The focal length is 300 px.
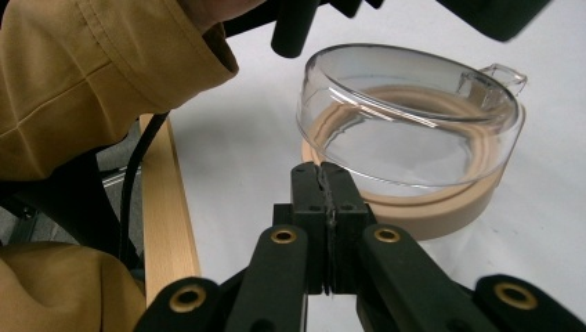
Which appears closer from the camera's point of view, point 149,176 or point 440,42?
point 149,176

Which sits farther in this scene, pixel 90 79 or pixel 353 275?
pixel 90 79

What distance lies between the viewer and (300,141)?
271mm

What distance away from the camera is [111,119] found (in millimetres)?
222

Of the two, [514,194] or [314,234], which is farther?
[514,194]

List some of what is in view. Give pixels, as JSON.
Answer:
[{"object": "glossy clear plastic lid", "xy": [407, 116]}, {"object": "matt beige ring", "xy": [442, 212]}]

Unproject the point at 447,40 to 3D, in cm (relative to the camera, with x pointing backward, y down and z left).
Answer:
(-34.2, -14.5, -17.9)

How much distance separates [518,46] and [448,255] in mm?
262

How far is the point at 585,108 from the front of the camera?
0.234m

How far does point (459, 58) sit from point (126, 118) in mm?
324

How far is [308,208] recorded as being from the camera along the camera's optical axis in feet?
0.259

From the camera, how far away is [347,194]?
0.084m

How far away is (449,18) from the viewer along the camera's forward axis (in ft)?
1.239

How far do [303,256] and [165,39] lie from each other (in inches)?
7.27

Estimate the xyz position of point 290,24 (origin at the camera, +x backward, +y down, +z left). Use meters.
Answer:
(-0.189, -0.090, 0.001)

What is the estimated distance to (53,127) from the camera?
0.710ft

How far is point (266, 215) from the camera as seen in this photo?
223mm

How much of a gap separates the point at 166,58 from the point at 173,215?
0.122 meters
